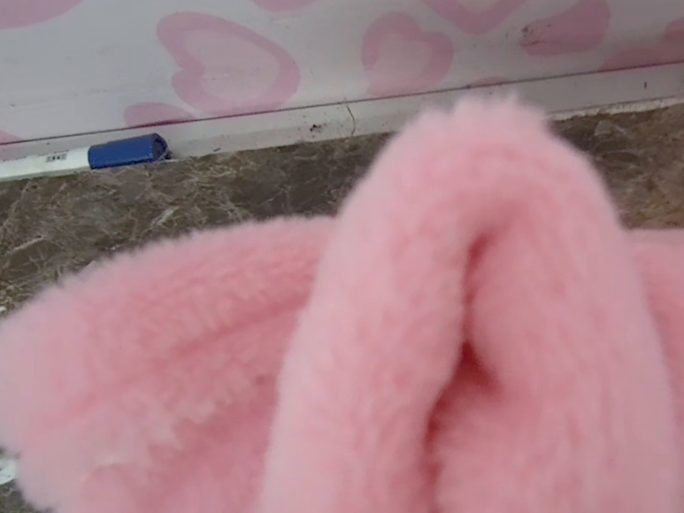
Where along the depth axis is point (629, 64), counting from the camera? 25.8 centimeters
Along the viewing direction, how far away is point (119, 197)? 28.9 centimeters
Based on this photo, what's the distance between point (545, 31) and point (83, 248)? 21.7 centimeters
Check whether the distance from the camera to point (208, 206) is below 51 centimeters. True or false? True
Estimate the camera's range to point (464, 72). 27.3 centimeters
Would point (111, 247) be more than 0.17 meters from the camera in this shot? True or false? True
